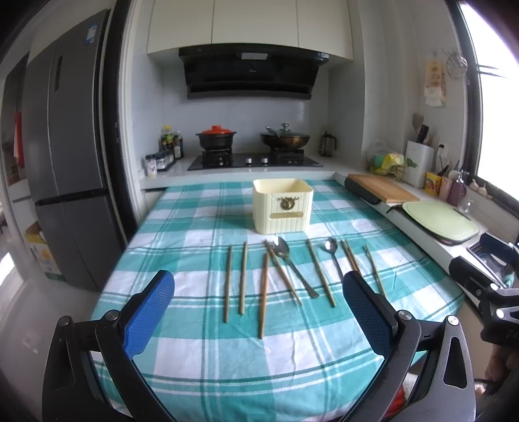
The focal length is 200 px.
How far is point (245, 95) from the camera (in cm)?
122.6
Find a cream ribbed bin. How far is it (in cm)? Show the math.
Position in the image: (282, 203)
Endpoints: (252, 206), (311, 206)
Span in the image = 311 - 252 = 59 px
Actual span ≈ 16.5 cm
Depth = focal length × actual span / span in the image = 200 × 16.5 / 59 = 55.9 cm
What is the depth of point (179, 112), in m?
1.256
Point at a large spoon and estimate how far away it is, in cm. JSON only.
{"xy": [282, 249], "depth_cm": 48.9}
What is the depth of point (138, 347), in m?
0.062
